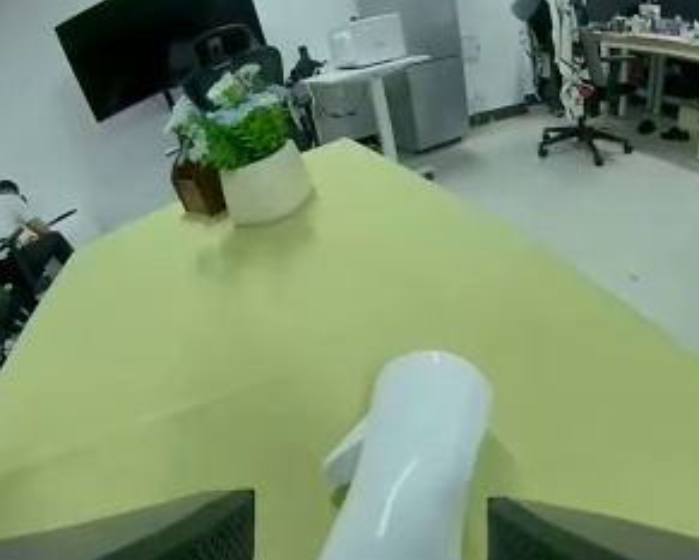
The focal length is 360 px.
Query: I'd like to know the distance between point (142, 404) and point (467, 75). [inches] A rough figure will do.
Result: 135 in
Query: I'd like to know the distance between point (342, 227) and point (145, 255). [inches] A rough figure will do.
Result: 12 in
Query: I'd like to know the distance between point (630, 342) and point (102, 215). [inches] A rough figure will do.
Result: 132 in
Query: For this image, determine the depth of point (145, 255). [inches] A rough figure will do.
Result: 19 in
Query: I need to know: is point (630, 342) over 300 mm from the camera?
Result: No
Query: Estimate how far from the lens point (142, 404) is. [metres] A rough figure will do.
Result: 0.25 m
